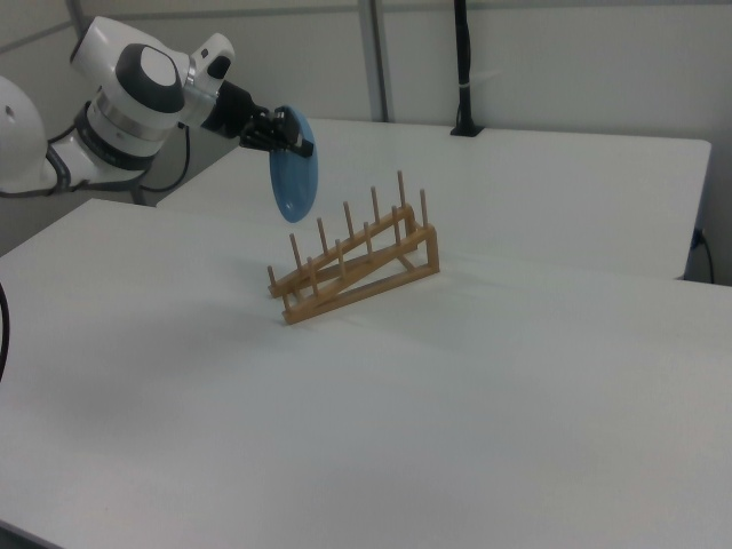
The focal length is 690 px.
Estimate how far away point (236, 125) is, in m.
0.99
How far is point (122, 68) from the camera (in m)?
0.83
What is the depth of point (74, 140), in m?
0.87
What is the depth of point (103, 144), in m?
0.85
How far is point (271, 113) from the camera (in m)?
1.00
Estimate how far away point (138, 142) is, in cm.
85.6
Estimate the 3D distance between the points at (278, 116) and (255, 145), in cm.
10.1
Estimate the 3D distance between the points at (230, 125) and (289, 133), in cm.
8.8
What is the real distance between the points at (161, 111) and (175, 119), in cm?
2.9
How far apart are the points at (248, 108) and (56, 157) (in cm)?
27.9
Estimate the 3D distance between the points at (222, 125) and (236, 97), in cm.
4.3
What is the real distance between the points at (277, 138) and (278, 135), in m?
0.006
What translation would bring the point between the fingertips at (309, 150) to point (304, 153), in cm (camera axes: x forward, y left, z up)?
-0.2, 0.7, -0.6
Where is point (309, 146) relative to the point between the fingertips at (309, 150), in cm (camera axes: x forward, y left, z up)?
-2.0, -0.2, 0.2
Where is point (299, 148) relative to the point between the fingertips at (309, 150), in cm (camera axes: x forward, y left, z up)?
-2.4, 1.4, -0.1
